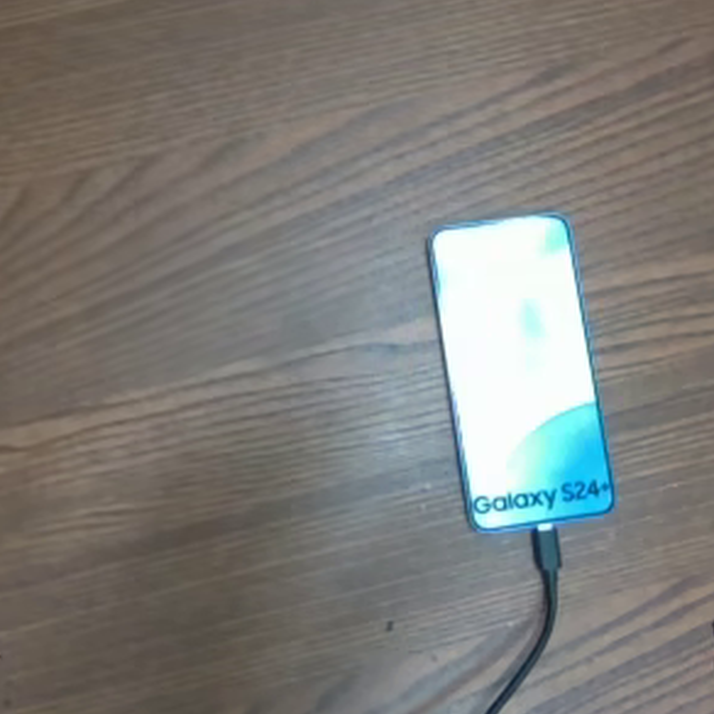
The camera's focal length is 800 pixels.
Question: Check the length of the phone seen at 507,277. Report lengths in mm.
Answer: 156 mm

Question: How wide does the hand have to open to take the phone seen at 507,277? Report lengths in mm.
Answer: 75 mm

